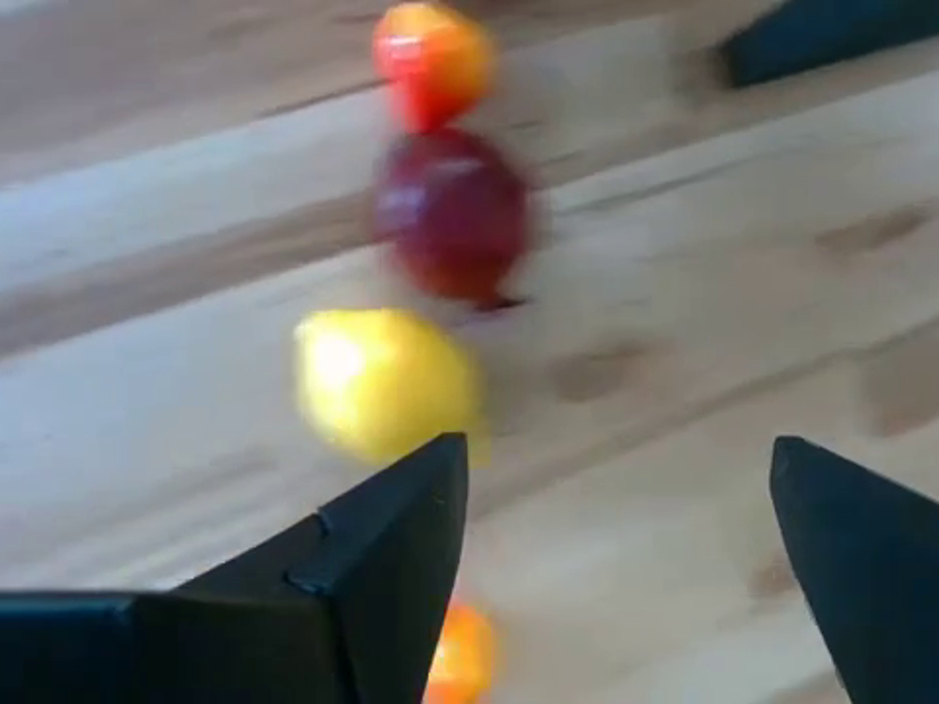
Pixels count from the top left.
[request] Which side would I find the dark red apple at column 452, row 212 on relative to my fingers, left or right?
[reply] Left!
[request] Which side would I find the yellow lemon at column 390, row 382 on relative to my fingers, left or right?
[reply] Left!
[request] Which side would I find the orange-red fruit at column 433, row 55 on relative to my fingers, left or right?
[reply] Left!
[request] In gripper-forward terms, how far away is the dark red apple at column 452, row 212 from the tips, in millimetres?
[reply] Roughly 72 millimetres ahead of the tips.
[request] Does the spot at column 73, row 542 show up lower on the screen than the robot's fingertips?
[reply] Yes.
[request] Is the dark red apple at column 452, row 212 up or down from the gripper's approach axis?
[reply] It's up in the gripper's frame.
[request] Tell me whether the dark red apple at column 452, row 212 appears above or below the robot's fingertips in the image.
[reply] In the image, the dark red apple at column 452, row 212 is above the robot's fingertips.
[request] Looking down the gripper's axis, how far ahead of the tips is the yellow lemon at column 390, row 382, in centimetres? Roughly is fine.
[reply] Still 7 centimetres.
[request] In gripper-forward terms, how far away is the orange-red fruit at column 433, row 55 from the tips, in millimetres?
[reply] Approx. 93 millimetres.
